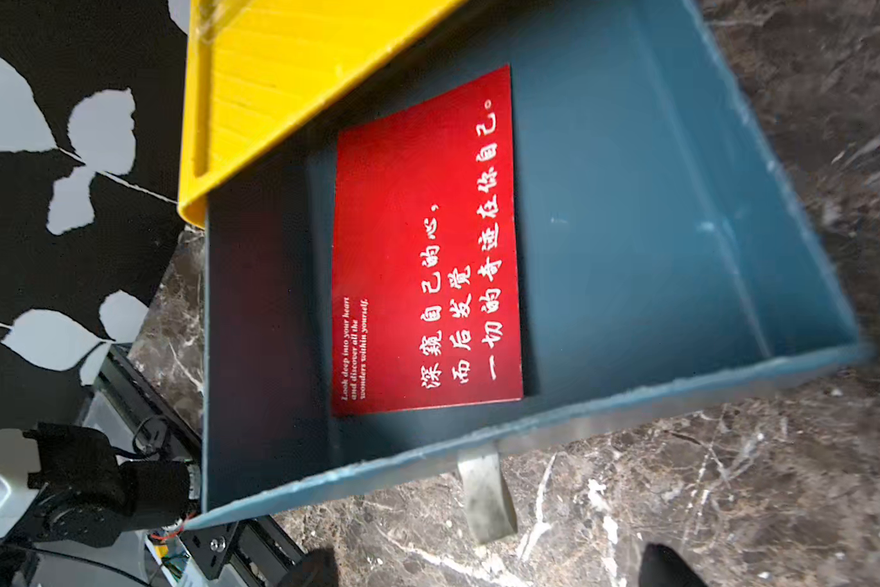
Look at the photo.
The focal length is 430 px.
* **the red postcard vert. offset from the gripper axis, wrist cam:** 1.1 inches up
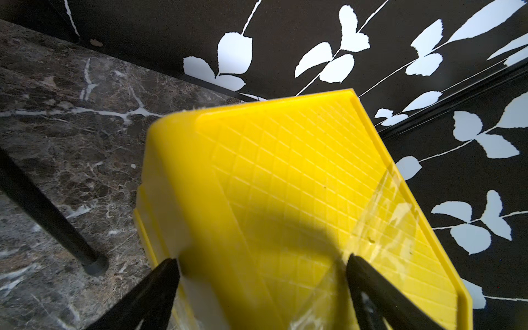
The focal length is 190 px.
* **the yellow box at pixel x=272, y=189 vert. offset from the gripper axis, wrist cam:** 1.4 inches up
